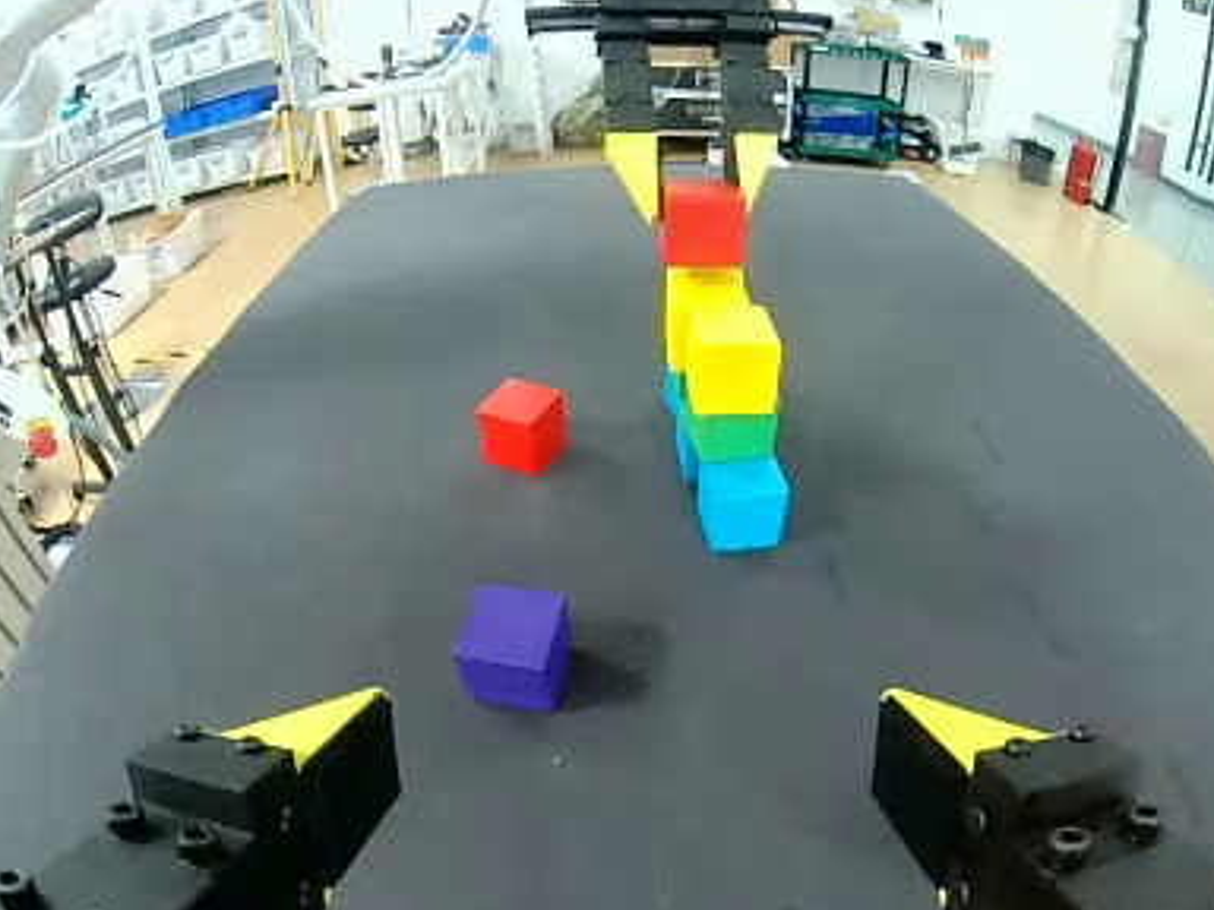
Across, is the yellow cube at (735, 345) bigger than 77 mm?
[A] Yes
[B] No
[B]
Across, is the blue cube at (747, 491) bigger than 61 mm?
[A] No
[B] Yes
[A]
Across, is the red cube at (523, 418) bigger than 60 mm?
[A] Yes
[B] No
[B]
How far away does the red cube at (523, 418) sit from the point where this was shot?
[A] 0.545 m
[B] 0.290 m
[B]
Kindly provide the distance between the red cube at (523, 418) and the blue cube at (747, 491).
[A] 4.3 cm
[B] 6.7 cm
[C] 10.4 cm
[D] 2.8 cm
[C]
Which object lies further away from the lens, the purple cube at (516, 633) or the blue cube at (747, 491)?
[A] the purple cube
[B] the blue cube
[B]
